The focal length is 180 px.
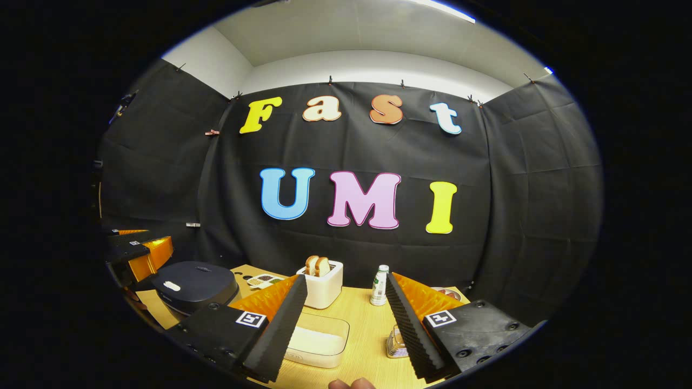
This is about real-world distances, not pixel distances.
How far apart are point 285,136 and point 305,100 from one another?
1.101ft

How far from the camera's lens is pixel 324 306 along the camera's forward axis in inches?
20.01

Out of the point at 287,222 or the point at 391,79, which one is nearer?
the point at 287,222

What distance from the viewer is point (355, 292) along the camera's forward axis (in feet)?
2.302

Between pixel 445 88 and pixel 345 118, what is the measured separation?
103.4 centimetres

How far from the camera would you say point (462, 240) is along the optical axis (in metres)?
0.824

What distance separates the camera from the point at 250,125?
92.9 centimetres

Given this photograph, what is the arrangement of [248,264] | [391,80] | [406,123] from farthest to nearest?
[391,80], [406,123], [248,264]

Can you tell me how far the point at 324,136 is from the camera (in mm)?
925

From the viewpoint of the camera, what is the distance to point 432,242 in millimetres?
837

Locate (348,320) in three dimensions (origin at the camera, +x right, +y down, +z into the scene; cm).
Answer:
(0.5, 48.5, 46.4)

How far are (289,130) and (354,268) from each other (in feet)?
3.171

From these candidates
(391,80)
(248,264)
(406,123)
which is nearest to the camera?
(248,264)

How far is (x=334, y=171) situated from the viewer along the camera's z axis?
0.901 m

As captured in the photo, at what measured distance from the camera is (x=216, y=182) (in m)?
0.868

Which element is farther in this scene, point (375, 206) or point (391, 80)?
point (391, 80)

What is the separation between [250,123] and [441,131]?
1.273 m

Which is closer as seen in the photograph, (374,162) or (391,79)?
(374,162)

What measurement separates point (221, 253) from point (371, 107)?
1.407 metres

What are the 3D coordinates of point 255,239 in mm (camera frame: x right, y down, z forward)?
(-505, 256, 843)

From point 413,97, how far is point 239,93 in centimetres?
142.8

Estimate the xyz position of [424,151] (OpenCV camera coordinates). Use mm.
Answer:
(454, -316, 911)

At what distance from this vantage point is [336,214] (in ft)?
2.869
